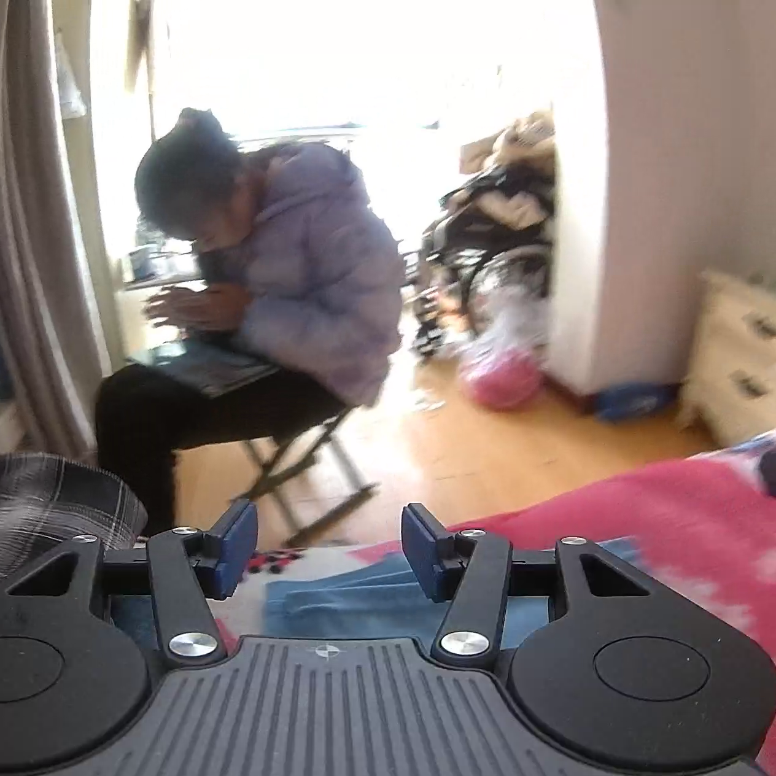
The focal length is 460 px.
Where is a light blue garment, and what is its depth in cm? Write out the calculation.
Location: (322, 270)
Endpoints: (285, 366), (365, 191)
Size in the image = √((365 − 285)² + (366 − 191)²) = 192 px
Real size ≈ 33.5 cm
Depth = focal length × real size ÷ size in the image = 460 × 33.5 ÷ 192 = 80.3 cm
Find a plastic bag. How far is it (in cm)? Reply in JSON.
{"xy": [500, 372], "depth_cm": 144.1}
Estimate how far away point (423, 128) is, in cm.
247.8
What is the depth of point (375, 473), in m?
1.22
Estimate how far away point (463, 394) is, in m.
1.59
